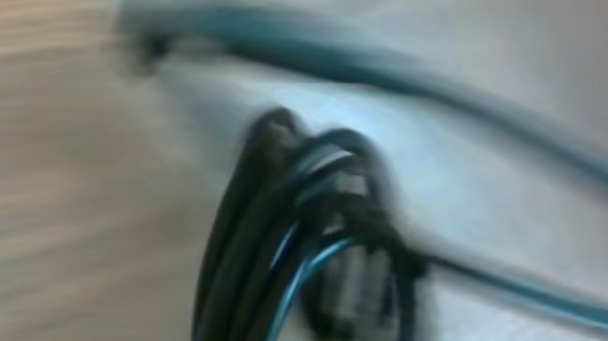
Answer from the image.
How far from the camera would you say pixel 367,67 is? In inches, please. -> roughly 11.0 inches
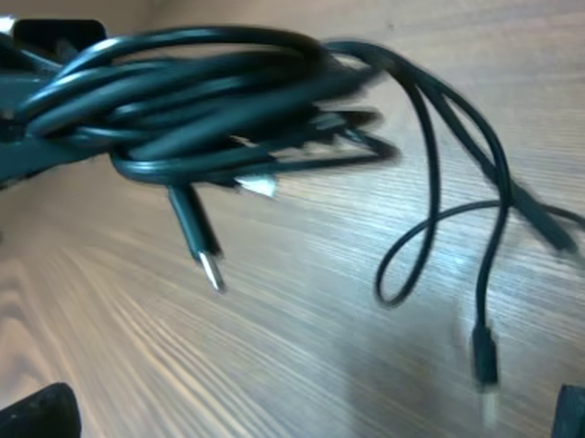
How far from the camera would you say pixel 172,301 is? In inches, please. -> roughly 15.3 inches
